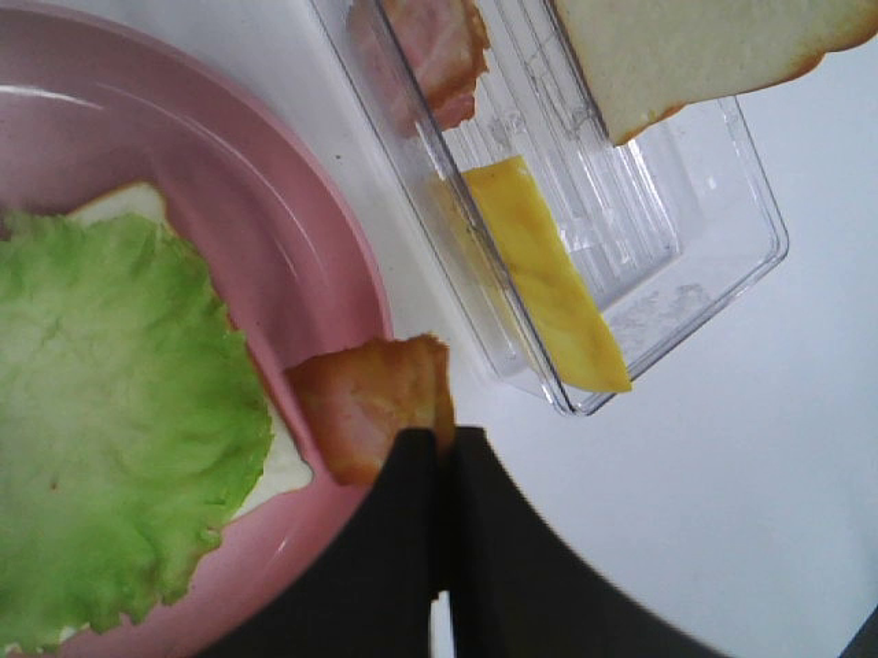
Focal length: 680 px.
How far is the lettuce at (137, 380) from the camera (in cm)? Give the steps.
True span ~ 11.5 cm
Edge pixels: (137, 214), (137, 621)
Span in the image = 621 - 214 = 407 px
Distance = focal length * true span / span in the image = 680 * 11.5 / 407 = 19.2 cm
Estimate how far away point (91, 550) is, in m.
0.19
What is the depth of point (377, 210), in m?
0.26
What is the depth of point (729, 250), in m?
0.31
